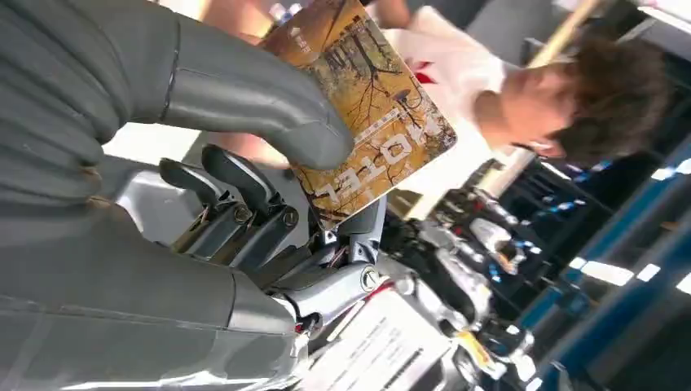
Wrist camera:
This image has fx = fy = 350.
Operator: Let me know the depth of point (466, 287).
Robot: 1.78 m.
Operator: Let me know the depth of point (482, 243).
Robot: 4.01 m.
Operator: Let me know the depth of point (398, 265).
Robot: 1.78 m.
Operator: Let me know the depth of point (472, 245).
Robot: 4.16 m.
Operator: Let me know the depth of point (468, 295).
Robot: 1.75 m.
